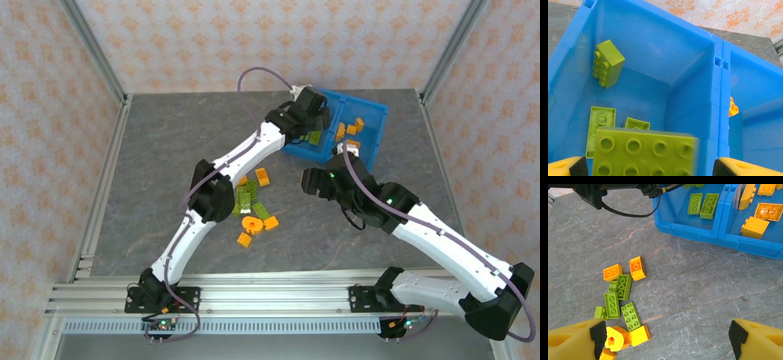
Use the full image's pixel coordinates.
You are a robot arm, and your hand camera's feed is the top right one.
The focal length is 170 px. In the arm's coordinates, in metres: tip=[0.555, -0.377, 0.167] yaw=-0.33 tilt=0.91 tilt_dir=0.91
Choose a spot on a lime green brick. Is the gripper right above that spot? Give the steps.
Lime green brick: at (644, 157)
Spot straight below the gripper: (650, 165)
Gap right in the image ≈ -0.004 m
Gap up in the image ≈ 0.004 m
Image right, in the arm's axes = (cos(yaw), sin(yaw)) = (cos(-0.33), sin(-0.33)) = (0.946, -0.324)
Image up, in the arm's axes = (-sin(yaw), cos(yaw)) = (0.324, 0.946)
Move = gap right × image right + gap up × image up = -0.004 × (0.946, -0.324) + 0.004 × (0.324, 0.946) = (-0.002, 0.005) m
New position = tip + move = (0.555, -0.377) + (-0.002, 0.005) = (0.553, -0.372) m
Distance to move = √((-0.002)² + 0.005²) = 0.005 m
Lined up (within 0.02 m)? 0.005 < 0.02, so yes
